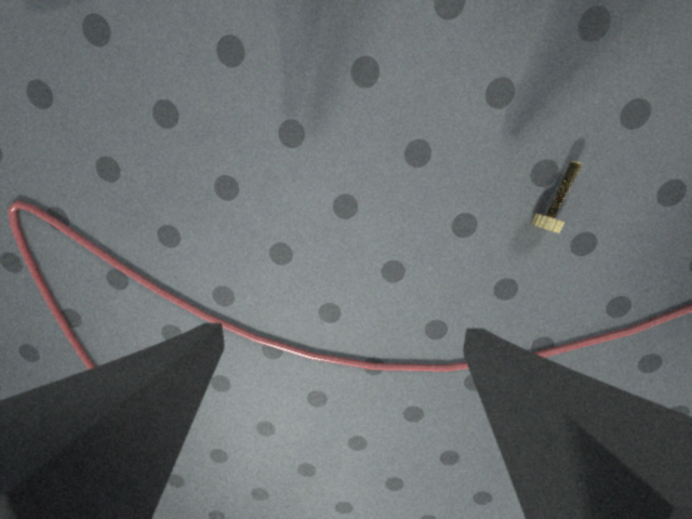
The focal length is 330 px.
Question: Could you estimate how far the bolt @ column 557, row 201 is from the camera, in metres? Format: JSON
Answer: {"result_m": 0.140}

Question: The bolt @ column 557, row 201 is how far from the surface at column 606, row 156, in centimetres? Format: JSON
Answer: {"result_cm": 2.8}

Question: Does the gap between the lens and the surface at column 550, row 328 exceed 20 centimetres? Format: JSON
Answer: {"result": false}

